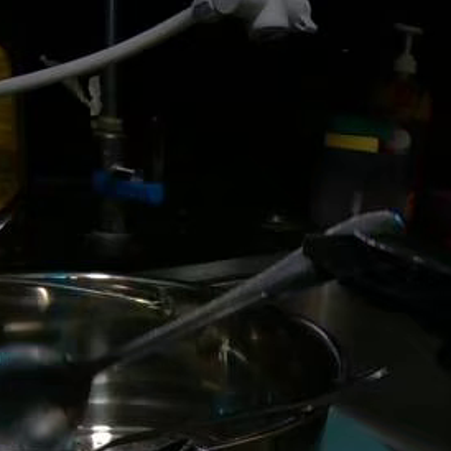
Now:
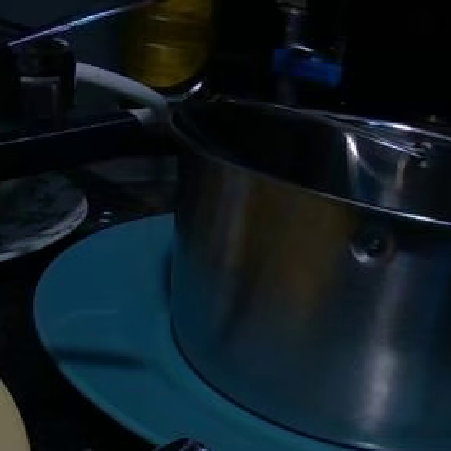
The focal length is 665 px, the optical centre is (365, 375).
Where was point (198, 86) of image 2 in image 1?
[10, 216]
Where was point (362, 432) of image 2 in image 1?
out of view
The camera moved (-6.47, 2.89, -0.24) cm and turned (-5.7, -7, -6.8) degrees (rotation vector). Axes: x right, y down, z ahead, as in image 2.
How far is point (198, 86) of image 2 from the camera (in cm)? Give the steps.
Same point in image 1: (10, 216)
Lens distortion: small
Without the rotation = (10, 216) rotated by (5.7, 7, 6.8) degrees = (123, 119)
Shift in x = 123 - 198 = -75 px
Pixels from centre = 123 - 365 = -242 px
Depth = (focal length × move right - pixels from centre × move ahead) / shift = (665 × (-6.47) - (-242) × (-0.24)) / (-75) = (-4302.55 - 58.08) / (-75) = -4360.63 / (-75) = 58.1 cm
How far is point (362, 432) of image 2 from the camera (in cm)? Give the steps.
Same point in image 1: out of view, so can't triangulate
Estimated depth ≈ 18.3 cm
